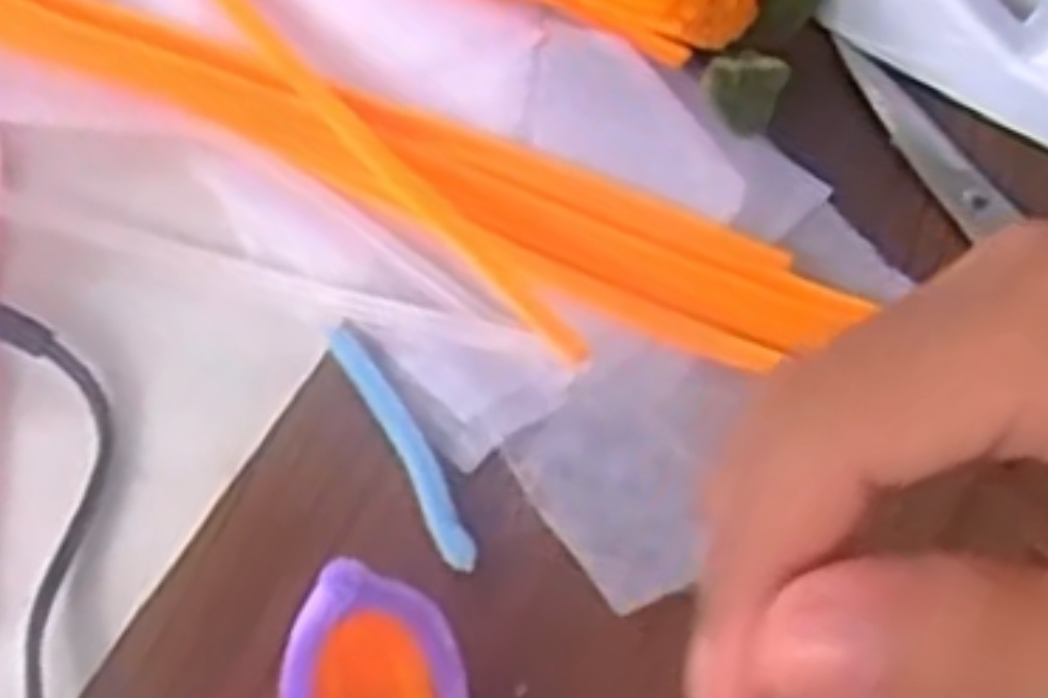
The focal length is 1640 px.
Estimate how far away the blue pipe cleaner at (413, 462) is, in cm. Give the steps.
Opposite edges: (341, 325), (473, 570)
Physical size ~ 6.7 cm
Size in pixels = sqrt((473 - 341)**2 + (570 - 325)**2) = 278 px
Depth = focal length * physical size / size in pixels = 1640 * 6.7 / 278 = 39.5 cm
